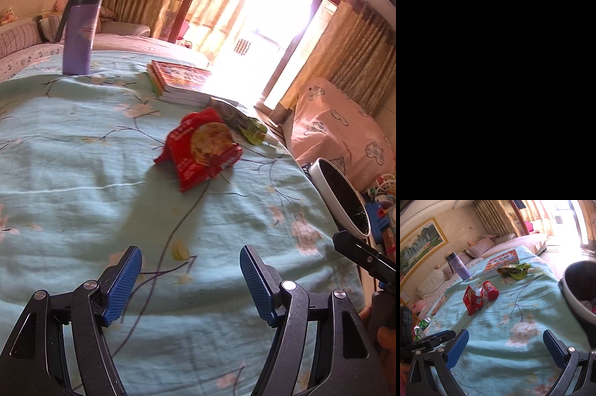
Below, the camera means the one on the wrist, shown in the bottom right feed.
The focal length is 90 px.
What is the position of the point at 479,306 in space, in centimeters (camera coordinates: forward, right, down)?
(25.5, -5.3, 2.3)

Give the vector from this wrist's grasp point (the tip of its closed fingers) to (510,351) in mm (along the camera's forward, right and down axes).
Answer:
(6, 9, 44)

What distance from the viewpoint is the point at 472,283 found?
17.56 inches

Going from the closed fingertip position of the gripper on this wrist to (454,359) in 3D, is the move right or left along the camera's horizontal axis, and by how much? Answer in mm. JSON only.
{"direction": "left", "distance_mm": 54}

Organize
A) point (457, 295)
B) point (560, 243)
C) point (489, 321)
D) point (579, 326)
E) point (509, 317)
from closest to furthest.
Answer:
point (579, 326) → point (509, 317) → point (489, 321) → point (457, 295) → point (560, 243)

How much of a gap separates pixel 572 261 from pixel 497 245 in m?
1.66

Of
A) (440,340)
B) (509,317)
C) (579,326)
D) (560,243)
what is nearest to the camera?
(579,326)

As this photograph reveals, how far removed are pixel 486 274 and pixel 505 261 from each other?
0.341 ft

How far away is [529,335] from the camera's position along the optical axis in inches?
5.39

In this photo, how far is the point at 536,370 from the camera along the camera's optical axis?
9.2cm

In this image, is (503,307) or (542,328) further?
(503,307)

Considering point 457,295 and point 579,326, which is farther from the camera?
point 457,295

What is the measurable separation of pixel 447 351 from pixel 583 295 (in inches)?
13.39

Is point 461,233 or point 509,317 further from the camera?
point 461,233

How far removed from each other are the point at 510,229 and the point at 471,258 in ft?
4.20

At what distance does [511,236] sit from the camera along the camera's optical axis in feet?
6.35

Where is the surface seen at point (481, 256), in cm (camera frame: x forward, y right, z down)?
(187.5, -37.1, -90.3)

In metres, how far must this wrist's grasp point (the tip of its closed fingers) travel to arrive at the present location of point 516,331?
0.04

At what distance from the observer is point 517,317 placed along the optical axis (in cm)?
18.2

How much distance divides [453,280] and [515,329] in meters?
1.71

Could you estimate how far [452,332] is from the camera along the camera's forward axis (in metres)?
0.17

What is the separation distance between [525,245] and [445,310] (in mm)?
1289

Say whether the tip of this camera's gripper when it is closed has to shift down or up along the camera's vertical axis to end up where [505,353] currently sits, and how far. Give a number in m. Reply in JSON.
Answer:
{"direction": "down", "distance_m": 0.049}

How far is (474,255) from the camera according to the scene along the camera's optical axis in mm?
2032

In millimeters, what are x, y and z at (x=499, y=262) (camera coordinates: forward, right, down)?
(403, 5, -161)

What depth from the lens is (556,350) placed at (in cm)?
6.6

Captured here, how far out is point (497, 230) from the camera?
2236 mm
